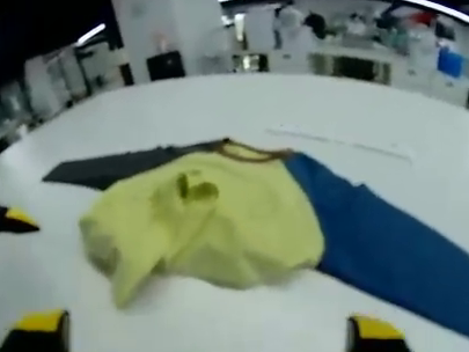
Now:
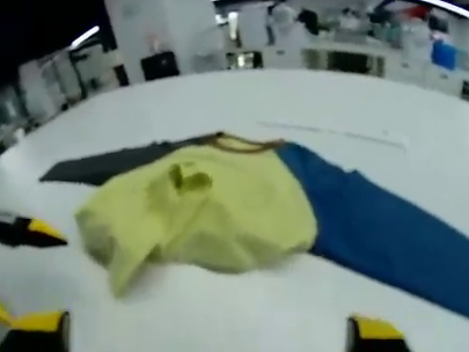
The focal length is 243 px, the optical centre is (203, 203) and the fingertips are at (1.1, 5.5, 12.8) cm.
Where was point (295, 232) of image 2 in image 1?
[302, 248]
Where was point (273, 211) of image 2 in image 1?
[280, 222]
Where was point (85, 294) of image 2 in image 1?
[87, 303]
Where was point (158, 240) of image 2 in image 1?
[163, 253]
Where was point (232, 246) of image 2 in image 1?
[238, 261]
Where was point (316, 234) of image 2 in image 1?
[323, 251]
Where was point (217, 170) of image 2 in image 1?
[223, 180]
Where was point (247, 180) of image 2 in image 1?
[254, 190]
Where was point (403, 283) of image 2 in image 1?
[405, 301]
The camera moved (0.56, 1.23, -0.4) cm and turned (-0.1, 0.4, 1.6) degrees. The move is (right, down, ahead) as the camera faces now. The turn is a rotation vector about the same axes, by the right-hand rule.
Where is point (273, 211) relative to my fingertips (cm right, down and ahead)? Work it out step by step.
Same point in image 1: (280, 222)
Lens distortion: small
With the camera's turn undone = (280, 222) rotated by (0.1, -0.4, -1.6) degrees = (279, 219)
Parallax in y = 219 - 211 = 8 px, too small to triangulate
Depth by eye: about 26.0 cm
Right of the camera: about 7.8 cm
Down from the camera: about 0.9 cm
Offset = (right, down, depth) - fingertips = (7.8, 0.9, 26.0) - (1.1, 5.5, 12.8) = (6.7, -4.6, 13.2) cm
Between the fingers? no
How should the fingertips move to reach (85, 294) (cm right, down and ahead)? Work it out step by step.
Same point in image 1: (87, 303)
Lens distortion: too large to triangulate
Depth by eye: about 23.2 cm
Right of the camera: about -13.1 cm
Down from the camera: about 10.1 cm
Offset = (right, down, depth) - fingertips = (-13.1, 10.1, 23.2) - (1.1, 5.5, 12.8) = (-14.2, 4.6, 10.4) cm
Between the fingers? no
